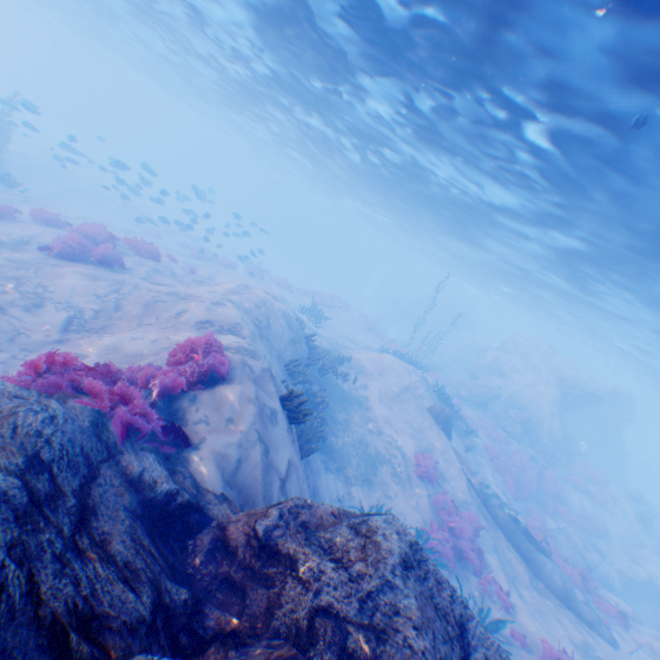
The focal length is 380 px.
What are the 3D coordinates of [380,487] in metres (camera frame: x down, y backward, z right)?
(5.63, -13.50, 1.78)

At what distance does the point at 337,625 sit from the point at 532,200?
17.8 metres

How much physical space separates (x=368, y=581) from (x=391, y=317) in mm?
50646

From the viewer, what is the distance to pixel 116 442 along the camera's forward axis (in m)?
4.95

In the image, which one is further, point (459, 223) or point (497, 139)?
point (459, 223)

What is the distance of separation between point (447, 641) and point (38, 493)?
437 cm

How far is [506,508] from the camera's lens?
16097 millimetres

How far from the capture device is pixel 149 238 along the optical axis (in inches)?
1124

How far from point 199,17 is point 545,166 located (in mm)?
18070

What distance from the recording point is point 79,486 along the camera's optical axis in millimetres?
3941

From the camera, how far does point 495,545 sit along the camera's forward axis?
14.7 m

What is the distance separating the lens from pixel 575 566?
16.9m

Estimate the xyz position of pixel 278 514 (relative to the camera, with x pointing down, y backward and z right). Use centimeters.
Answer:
(231, -469, -65)

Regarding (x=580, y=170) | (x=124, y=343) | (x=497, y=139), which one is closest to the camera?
(x=124, y=343)

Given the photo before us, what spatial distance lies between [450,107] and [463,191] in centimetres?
776

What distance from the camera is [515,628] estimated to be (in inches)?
423

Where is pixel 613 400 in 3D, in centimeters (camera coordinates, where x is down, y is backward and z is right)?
(678, -3692, 2731)

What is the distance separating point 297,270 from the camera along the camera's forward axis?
7009cm

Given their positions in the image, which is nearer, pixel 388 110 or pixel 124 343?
pixel 124 343

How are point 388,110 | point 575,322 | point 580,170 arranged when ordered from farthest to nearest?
1. point 575,322
2. point 388,110
3. point 580,170

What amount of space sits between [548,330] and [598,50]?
171ft

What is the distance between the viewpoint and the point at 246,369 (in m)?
8.15

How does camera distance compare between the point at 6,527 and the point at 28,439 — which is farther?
the point at 28,439
